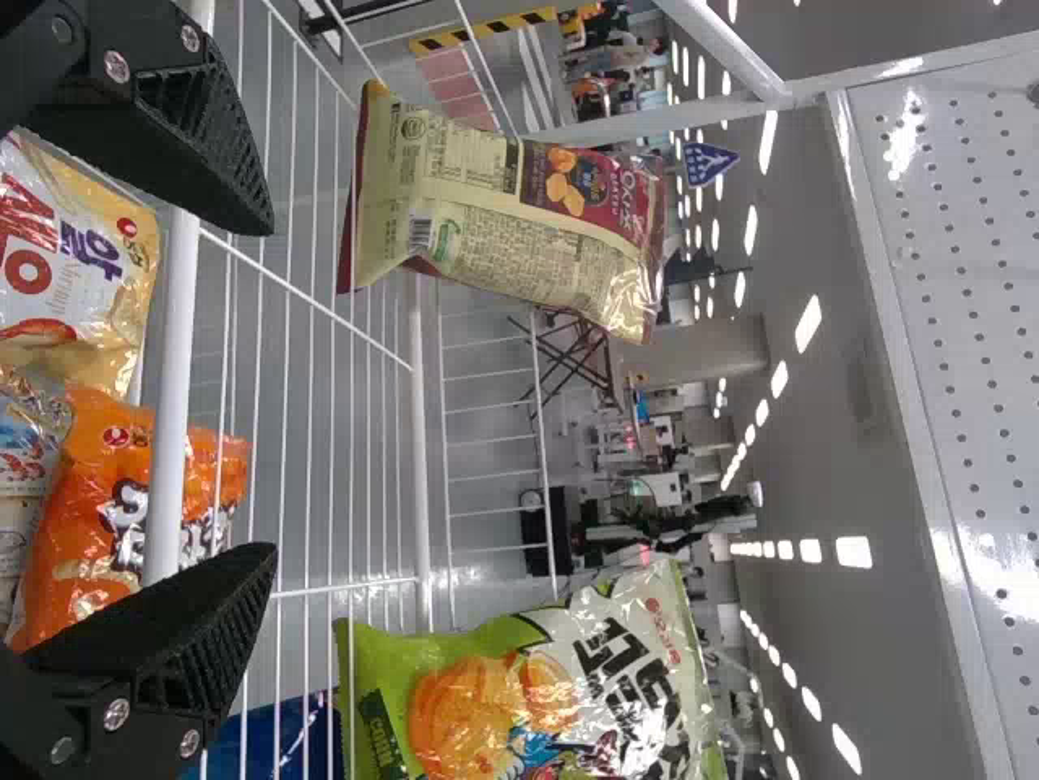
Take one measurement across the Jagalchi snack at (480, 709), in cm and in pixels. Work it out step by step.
Physical span ≈ 22.7 cm
Edges: (343, 735), (703, 667)
Span in the image = sqrt((703 - 343)^2 + (735 - 667)^2) = 366 px
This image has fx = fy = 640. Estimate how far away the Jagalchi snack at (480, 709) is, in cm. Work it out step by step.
Depth = focal length * physical span / span in the image = 640 * 22.7 / 366 = 39.7 cm
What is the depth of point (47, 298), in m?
0.432
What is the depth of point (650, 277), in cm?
51.5
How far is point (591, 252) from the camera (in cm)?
47.3
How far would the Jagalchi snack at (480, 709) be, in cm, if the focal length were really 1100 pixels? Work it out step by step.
Depth = focal length * physical span / span in the image = 1100 * 22.7 / 366 = 68.2 cm
